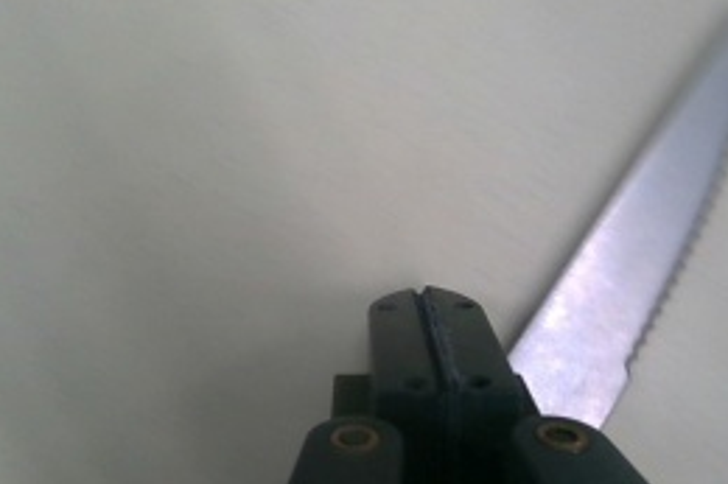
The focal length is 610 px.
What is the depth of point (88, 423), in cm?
11.5
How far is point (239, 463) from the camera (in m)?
0.11
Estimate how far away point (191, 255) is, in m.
0.12
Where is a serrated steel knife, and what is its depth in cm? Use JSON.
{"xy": [637, 233], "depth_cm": 11.2}
